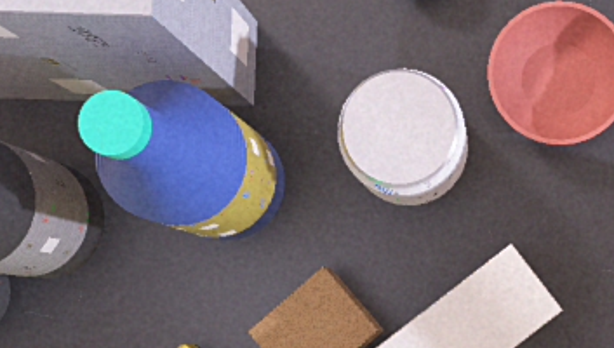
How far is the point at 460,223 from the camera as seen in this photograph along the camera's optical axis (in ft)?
3.306

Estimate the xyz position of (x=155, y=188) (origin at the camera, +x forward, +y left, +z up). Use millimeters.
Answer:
(810, 77, -8)

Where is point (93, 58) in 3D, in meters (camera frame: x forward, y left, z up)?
(0.871, 0.116, 0.063)

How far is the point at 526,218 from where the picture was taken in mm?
1003

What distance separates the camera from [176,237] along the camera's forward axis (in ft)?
3.379

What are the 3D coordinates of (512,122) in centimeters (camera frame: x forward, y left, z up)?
(97.7, -12.9, 3.3)

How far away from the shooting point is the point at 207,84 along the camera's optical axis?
946 millimetres

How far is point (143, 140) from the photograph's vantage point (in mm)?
738

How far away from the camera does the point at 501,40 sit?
38.81 inches

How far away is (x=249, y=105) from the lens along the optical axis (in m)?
1.030

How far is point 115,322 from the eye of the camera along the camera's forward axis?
3.378ft

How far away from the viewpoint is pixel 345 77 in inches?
40.41
